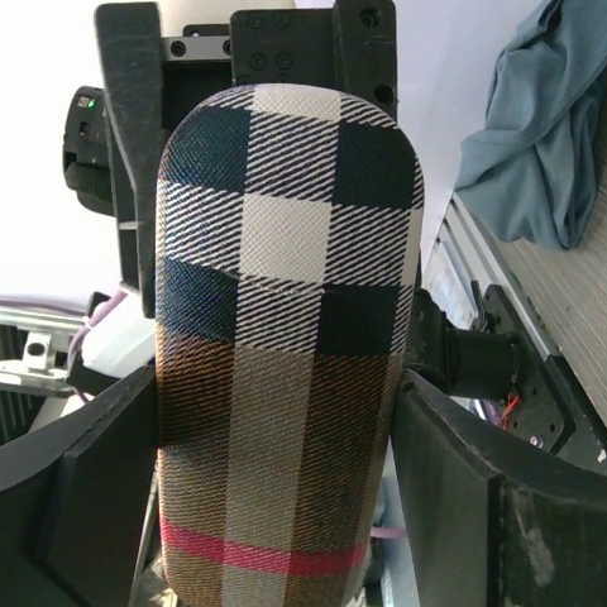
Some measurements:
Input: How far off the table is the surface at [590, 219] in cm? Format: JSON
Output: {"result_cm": 0.0}
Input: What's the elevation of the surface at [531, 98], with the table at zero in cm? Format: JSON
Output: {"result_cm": 7.1}
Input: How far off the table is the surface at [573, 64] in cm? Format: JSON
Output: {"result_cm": 4.7}
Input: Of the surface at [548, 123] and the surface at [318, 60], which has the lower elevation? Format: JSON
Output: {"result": "surface at [548, 123]"}
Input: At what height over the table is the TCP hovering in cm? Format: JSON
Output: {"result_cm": 24.7}
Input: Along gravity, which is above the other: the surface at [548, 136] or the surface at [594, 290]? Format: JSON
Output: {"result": "surface at [548, 136]"}
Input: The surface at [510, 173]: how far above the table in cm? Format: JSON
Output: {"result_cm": 6.4}
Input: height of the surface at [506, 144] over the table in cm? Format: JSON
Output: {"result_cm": 7.9}
